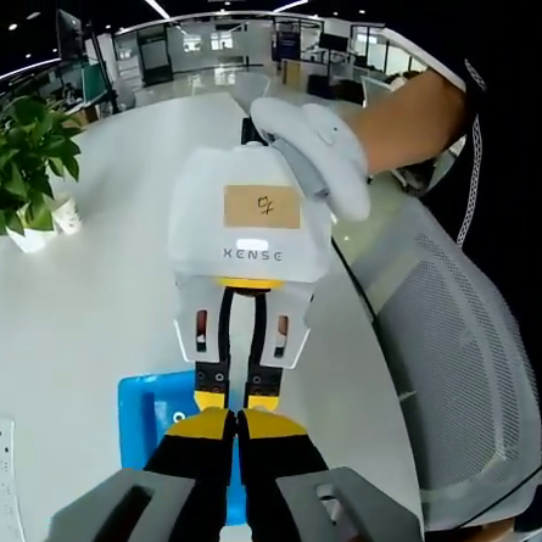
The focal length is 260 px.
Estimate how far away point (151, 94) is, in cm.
321.2
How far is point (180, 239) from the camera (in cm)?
8.7
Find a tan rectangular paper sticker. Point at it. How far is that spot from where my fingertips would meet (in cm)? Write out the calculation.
Where the fingertips would meet: pixel (241, 413), depth ≈ 11.6 cm
Tan rectangular paper sticker: pixel (251, 206), depth ≈ 8.1 cm
Ahead = object depth − fingertip depth = 8.1 − 11.6 = -3.5 cm
Right of the fingertips ≈ 0.2 cm
Down from the fingertips ≈ -8.7 cm
Distance = √(ahead² + right² + down²) = √((-3.5)² + 0.2² + (-8.7)²) = 9.4 cm
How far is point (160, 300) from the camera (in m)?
0.374
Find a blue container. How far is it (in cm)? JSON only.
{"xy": [151, 401], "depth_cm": 28.6}
